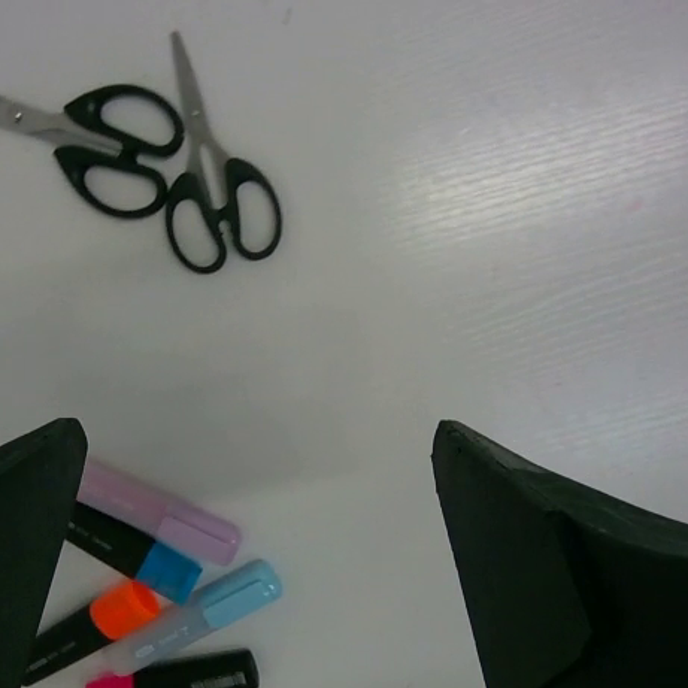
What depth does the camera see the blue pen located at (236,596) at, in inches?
It's 12.8 inches away.
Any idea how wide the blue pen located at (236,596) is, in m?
My estimate is 0.022 metres.
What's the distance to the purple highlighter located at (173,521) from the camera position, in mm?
I'd say 319 millimetres.
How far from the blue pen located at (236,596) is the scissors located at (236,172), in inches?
Roughly 9.0 inches in a straight line.
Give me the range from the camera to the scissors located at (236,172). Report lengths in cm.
About 29.0 centimetres from the camera.
